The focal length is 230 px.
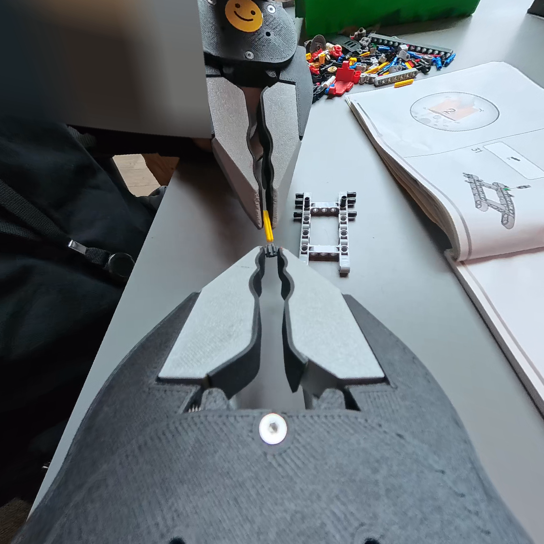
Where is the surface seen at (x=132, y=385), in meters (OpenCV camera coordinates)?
(-0.038, 0.031, 0.062)

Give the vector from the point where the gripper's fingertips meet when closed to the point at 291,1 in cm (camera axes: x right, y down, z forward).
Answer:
(4.3, -59.0, 35.7)

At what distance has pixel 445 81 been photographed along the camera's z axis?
287 mm

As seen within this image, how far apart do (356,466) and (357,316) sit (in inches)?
1.91

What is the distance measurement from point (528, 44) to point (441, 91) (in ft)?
0.514

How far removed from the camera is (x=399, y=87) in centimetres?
29.5

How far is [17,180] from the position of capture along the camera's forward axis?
18.2 centimetres

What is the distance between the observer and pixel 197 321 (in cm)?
8.2

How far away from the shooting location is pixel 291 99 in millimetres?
161

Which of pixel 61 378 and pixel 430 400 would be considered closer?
pixel 430 400

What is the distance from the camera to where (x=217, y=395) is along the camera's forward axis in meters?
0.059

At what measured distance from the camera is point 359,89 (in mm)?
310

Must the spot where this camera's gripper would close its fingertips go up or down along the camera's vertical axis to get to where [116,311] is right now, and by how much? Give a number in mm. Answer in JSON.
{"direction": "down", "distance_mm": 47}

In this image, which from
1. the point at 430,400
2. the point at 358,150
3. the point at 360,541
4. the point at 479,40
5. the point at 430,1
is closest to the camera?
the point at 360,541

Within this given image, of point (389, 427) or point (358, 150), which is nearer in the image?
point (389, 427)

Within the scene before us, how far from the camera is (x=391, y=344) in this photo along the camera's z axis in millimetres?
74

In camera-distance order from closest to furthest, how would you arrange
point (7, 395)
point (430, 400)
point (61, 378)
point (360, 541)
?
point (360, 541) < point (430, 400) < point (7, 395) < point (61, 378)

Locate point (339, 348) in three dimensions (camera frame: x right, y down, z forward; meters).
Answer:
(0.022, 0.024, 0.073)

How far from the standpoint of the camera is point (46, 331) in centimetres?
18.2

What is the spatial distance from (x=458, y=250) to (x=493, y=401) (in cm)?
9.5

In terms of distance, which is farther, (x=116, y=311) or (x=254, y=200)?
(x=116, y=311)

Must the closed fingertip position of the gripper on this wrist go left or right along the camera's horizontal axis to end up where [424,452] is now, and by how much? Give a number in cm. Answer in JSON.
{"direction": "right", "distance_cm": 3.1}

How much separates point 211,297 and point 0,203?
191 millimetres

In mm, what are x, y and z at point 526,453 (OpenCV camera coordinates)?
(132, 94, 118)

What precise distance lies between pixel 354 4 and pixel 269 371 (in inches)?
22.48

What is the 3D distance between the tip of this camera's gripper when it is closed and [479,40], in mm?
466

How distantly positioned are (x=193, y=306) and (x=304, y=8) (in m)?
0.555
